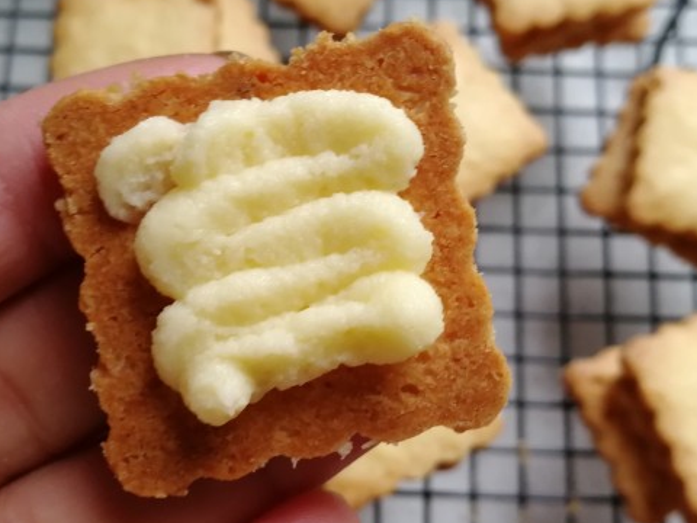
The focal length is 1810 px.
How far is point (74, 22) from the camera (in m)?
0.24
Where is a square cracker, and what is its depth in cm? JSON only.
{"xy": [340, 394], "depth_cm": 18.2}
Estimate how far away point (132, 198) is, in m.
0.18
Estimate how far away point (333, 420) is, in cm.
18.2
